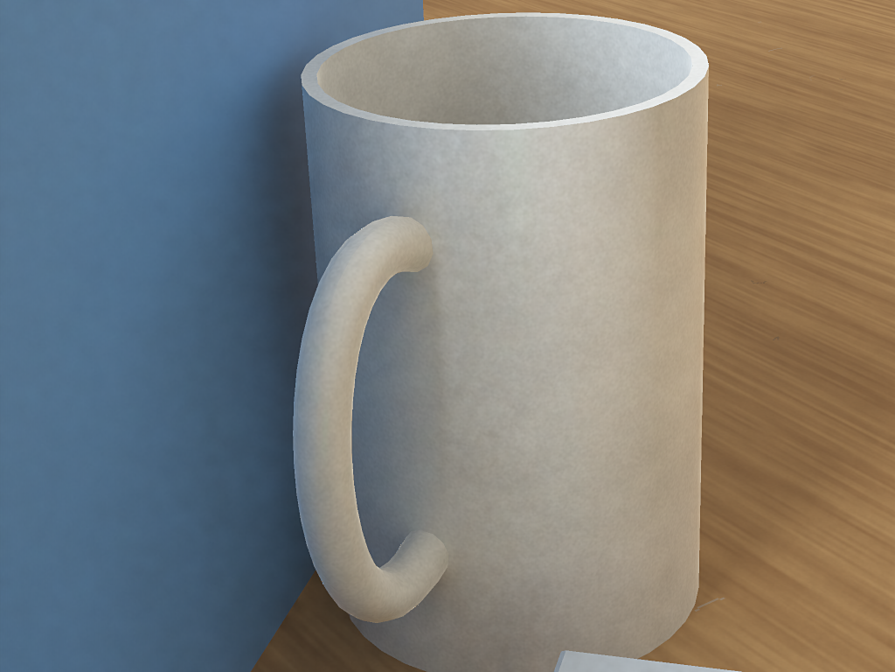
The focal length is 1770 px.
farther object (point <860, 204> | the mug at <505, 337>) - point <860, 204>
farther object (point <661, 407> | point <26, 654>) - point <661, 407>
farther object (point <479, 51> | point <448, 352>) - point <479, 51>
point <628, 353> depth value - 12.8 inches
distance from camera to point <685, 186> - 12.8 inches
estimated 3D distance, point <448, 352> to the mug at <505, 337> - 0.4 inches
